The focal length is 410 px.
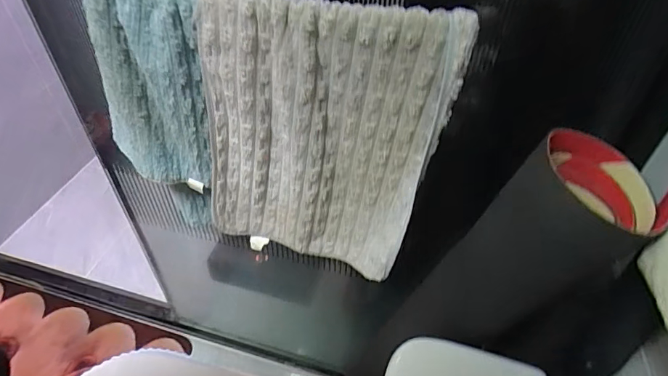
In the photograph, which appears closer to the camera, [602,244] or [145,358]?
[602,244]

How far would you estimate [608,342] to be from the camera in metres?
0.46

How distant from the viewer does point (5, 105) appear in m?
1.43

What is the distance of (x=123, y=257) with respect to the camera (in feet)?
4.66

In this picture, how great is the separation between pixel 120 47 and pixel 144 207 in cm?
47.2

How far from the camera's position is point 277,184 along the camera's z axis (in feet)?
2.05

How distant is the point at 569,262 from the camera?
445mm

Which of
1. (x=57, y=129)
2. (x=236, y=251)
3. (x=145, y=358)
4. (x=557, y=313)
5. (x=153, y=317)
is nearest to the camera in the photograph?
(x=557, y=313)

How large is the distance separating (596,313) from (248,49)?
47.1cm

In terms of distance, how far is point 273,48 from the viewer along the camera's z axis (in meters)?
0.45

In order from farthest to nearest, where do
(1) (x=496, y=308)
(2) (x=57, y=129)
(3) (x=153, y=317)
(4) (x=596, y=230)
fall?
1. (2) (x=57, y=129)
2. (3) (x=153, y=317)
3. (1) (x=496, y=308)
4. (4) (x=596, y=230)

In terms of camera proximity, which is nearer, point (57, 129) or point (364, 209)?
point (364, 209)

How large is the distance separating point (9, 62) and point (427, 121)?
5.120 ft

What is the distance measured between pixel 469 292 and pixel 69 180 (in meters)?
1.64

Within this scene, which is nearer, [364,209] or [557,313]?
[557,313]

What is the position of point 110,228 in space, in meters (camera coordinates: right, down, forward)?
(-0.847, 0.148, 1.536)

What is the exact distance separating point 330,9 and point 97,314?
1301 mm

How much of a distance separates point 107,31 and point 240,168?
24.6 centimetres

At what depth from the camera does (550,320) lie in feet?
1.62

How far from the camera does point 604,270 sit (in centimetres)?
42.9

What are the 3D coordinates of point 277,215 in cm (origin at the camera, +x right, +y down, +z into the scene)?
(-9.2, 4.3, 66.8)

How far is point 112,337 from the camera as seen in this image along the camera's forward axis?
1258 millimetres

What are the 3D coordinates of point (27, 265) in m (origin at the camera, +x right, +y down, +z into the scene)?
(-1.036, 0.258, 1.371)
